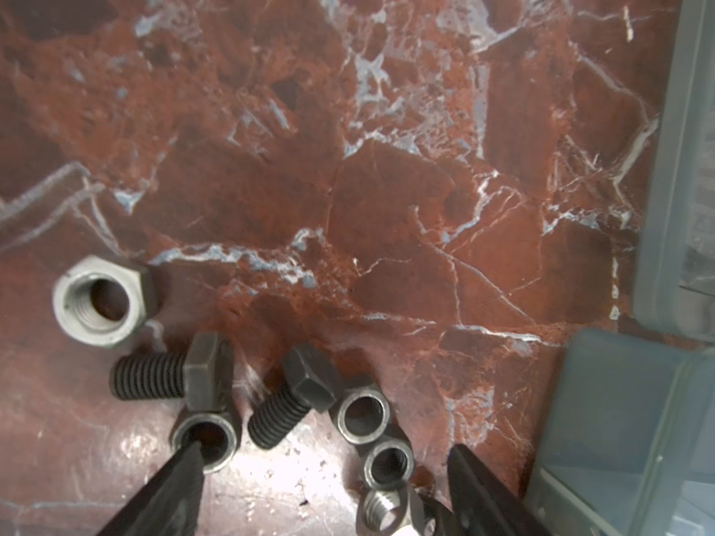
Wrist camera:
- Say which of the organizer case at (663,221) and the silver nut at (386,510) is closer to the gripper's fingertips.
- the silver nut
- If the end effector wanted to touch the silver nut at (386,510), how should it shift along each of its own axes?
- right 2.2 cm / down 3.7 cm / forward 1.0 cm
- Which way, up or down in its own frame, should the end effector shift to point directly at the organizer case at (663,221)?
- up
